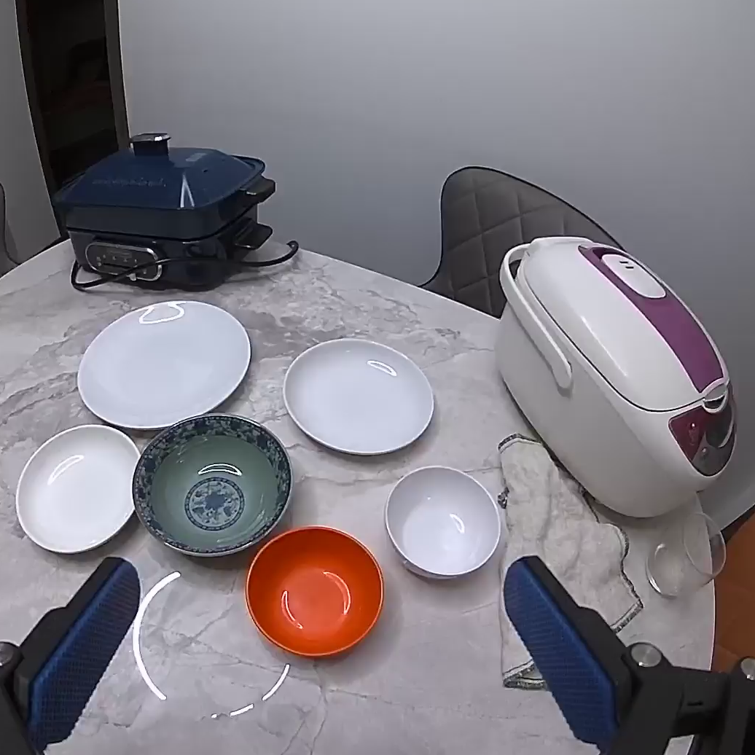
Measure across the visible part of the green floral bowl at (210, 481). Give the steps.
Real size ≈ 15.0 cm
Opposite edges: (132, 484), (291, 484)
Size in pixels = 291 - 132 = 159 px
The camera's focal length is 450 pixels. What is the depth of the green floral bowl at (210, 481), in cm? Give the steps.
Depth = focal length × real size / size in pixels = 450 × 15.0 / 159 = 42.5 cm
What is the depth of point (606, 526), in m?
0.413
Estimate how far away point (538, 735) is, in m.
0.310
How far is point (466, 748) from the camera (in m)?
0.308
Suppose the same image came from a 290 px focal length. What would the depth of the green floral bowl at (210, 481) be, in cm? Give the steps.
Depth = focal length × real size / size in pixels = 290 × 15.0 / 159 = 27.4 cm
